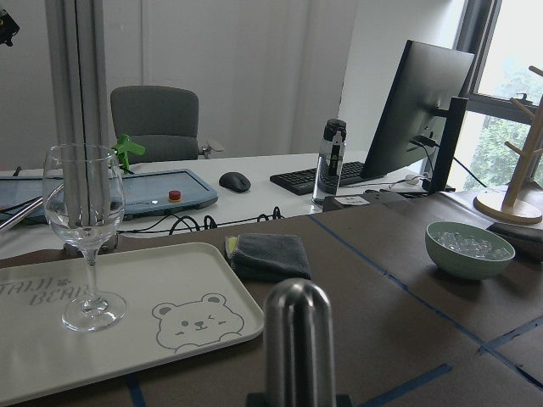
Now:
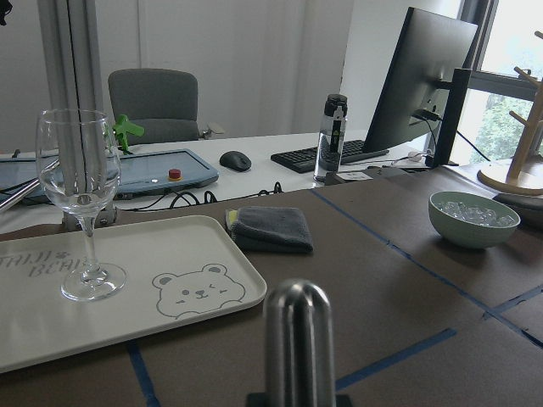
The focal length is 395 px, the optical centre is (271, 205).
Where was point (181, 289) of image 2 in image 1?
[180, 320]
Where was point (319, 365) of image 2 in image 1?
on the gripper
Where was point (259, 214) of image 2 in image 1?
[258, 242]
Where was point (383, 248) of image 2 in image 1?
[380, 278]
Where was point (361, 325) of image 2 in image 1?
[358, 359]
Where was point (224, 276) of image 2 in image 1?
[223, 307]
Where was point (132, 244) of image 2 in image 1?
[133, 272]
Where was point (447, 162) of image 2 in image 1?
[444, 187]
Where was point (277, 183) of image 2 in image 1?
[276, 208]
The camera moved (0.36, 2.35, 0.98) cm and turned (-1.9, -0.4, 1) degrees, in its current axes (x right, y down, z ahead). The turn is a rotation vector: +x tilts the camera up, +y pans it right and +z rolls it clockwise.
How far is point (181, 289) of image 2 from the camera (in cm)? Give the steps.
Match in image 1: (180, 320)
Lens distortion: small
Corrected for the turn = (180, 320) rotated by (1.9, 0.4, -1) degrees = (186, 307)
Disparity in y = 307 - 289 = 18 px
Pixels from centre = 307 - 205 = 102 px
Depth = (focal length * move down - pixels from centre * move ahead) / disparity = (395 * 2.35 - 102 * 0.98) / 18 = (928.25 - 99.96) / 18 = 828.29 / 18 = 46.0 cm
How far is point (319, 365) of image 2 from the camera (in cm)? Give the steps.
Match in image 1: it moves with the camera, so can't triangulate
Estimated depth ~ 11.4 cm
